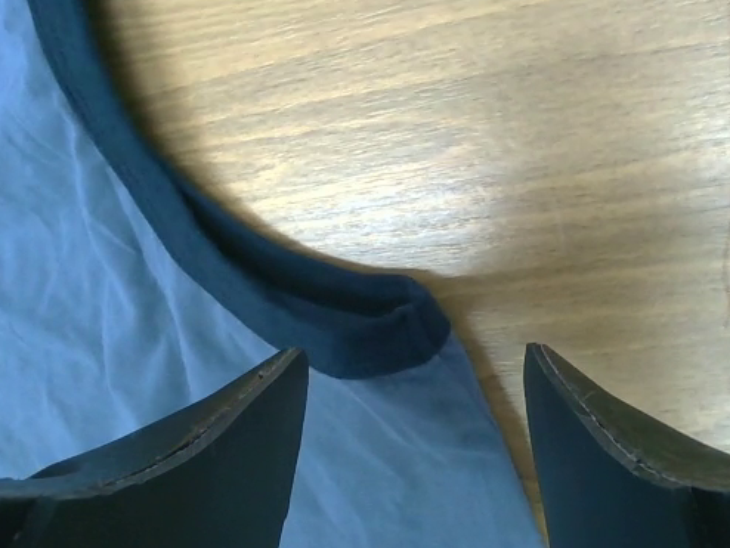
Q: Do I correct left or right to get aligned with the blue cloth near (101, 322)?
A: left
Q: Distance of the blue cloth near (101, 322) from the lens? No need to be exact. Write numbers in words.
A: two hundred twenty-eight millimetres
